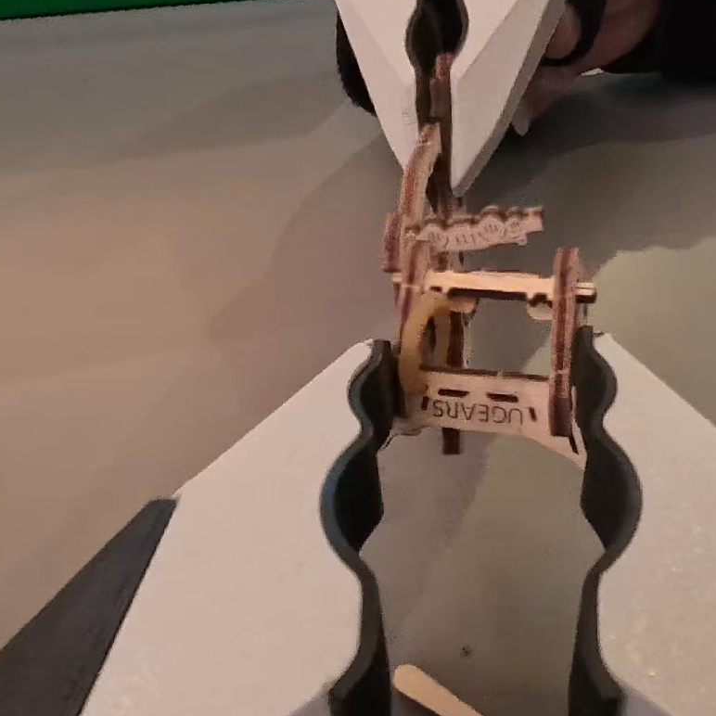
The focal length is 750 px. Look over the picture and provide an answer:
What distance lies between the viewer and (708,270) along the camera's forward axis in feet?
0.868

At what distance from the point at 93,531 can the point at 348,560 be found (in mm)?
142

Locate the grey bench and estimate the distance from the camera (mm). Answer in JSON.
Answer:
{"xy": [73, 127], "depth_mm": 324}

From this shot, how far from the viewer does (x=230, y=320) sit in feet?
0.840

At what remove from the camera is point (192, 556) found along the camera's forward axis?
87mm

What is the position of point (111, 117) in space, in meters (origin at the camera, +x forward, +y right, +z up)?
(0.328, -0.093, 0.093)

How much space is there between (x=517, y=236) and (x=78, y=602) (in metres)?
0.121

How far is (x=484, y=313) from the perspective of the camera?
25.5cm

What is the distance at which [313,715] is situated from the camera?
67 mm

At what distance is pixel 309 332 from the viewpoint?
0.824ft

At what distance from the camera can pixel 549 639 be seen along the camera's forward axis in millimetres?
181

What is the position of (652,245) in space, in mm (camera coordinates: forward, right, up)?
(273, 113, 42)

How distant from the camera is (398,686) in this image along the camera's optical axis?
17.3 cm
